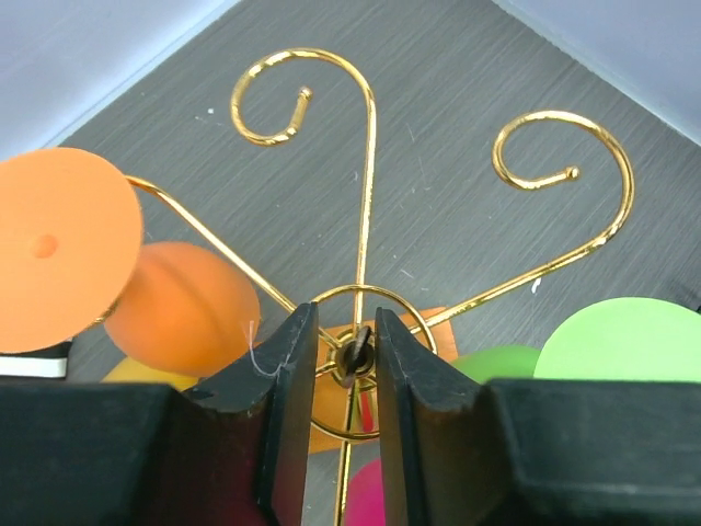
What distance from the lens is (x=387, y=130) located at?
54.3cm

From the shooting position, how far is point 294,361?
3.69 inches

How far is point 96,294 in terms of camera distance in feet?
0.470

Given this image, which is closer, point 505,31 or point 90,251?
point 90,251

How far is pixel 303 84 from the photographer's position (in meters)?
0.562

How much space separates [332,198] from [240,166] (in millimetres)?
124

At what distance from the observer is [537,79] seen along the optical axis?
56.2 centimetres

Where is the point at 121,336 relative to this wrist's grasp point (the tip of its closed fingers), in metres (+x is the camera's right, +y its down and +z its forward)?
(-0.117, 0.020, 0.071)

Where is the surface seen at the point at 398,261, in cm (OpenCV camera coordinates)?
(5.5, -0.4, 49.7)

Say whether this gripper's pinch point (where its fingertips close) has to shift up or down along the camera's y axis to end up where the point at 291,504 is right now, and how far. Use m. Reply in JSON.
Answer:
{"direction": "down", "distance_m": 0.034}

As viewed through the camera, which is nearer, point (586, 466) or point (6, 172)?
point (586, 466)

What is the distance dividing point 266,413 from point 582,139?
0.593 m

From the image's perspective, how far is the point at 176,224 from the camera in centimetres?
51.3

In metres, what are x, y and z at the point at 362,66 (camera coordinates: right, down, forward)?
(0.015, -0.264, 0.569)

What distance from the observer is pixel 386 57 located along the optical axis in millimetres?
573

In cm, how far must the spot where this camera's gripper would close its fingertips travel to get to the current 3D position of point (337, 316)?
33.5

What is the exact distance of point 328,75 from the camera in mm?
566

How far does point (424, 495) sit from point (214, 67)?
619mm

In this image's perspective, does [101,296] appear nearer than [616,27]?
Yes

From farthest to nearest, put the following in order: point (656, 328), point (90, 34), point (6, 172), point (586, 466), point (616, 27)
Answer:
point (616, 27) → point (90, 34) → point (6, 172) → point (656, 328) → point (586, 466)

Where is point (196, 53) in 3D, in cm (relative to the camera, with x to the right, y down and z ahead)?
(-21.0, -28.8, 57.8)

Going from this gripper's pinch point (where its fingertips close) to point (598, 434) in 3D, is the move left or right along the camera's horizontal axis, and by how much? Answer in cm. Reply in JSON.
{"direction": "right", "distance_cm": 2.1}

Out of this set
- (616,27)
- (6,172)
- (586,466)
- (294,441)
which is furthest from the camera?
(616,27)

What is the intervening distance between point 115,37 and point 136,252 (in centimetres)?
52.7

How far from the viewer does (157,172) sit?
0.531m

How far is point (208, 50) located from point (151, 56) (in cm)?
7.8

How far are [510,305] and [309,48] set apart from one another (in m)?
0.421
